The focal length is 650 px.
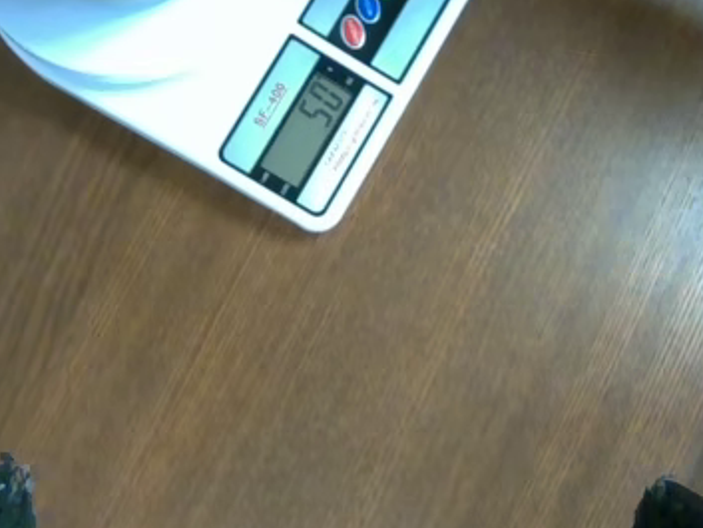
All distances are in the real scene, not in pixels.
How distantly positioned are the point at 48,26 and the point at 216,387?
176mm

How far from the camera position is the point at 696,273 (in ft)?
1.023

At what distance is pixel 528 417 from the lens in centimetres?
30.2

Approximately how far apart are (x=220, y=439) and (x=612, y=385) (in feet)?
0.610

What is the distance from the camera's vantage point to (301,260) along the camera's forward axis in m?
0.310

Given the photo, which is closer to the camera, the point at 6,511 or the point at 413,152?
the point at 6,511

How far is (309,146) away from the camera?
0.299m

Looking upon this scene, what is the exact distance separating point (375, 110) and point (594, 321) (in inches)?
5.66

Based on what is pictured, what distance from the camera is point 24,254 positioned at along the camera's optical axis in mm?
309

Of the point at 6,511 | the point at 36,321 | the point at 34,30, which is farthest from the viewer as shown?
the point at 36,321

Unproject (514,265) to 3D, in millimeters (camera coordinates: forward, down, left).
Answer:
(311, 1, -78)

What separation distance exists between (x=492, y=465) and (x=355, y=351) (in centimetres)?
8.3

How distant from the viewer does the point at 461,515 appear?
0.296m

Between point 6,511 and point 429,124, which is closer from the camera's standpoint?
point 6,511

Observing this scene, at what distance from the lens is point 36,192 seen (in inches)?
12.31

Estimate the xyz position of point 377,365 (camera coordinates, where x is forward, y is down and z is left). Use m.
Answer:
(0.304, 0.048, -0.012)

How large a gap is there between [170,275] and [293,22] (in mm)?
132

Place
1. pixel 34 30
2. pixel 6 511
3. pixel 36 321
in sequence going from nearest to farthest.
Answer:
pixel 6 511
pixel 34 30
pixel 36 321

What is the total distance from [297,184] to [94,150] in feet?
0.343

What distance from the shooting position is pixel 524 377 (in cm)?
30.4

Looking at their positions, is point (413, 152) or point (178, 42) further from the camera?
point (413, 152)

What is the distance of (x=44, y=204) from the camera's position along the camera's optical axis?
31.2 centimetres

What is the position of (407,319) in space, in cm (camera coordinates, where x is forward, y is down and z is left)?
(30.7, 2.7, -2.6)
